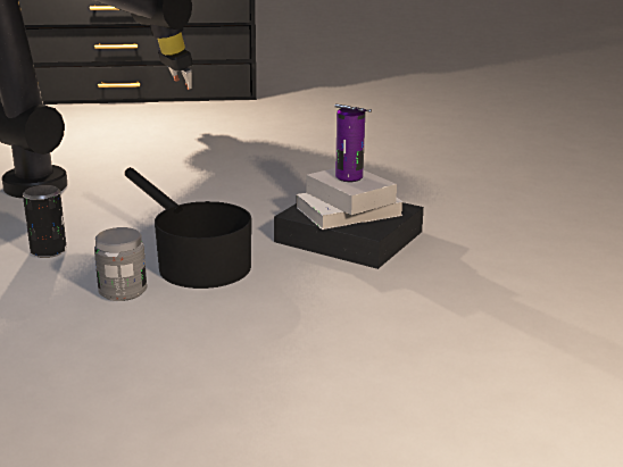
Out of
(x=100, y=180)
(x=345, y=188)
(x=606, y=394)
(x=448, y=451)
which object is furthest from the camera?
(x=100, y=180)

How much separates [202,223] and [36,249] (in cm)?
30.6

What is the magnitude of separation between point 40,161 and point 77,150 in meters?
0.314

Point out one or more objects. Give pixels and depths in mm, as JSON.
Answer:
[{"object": "box", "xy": [351, 192], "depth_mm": 1492}, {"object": "can", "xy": [349, 144], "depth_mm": 1509}, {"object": "pot", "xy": [199, 253], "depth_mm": 1376}]

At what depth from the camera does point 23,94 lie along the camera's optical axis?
171.3 cm

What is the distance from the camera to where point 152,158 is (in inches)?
80.43

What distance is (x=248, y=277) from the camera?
1.444 m

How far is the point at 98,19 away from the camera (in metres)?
2.388

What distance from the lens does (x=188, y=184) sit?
1.873 meters

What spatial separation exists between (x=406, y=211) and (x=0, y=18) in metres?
0.896

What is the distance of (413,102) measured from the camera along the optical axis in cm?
257.3

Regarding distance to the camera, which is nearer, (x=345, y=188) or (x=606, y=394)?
(x=606, y=394)

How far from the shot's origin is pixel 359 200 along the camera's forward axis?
1493 millimetres

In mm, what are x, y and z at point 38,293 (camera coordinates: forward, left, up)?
(1380, 461, -102)

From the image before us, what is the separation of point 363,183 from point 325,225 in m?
0.111

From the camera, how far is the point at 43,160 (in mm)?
1793

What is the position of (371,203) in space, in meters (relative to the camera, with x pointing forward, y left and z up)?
(1.514, -0.110, 0.055)

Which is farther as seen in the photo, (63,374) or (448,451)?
(63,374)
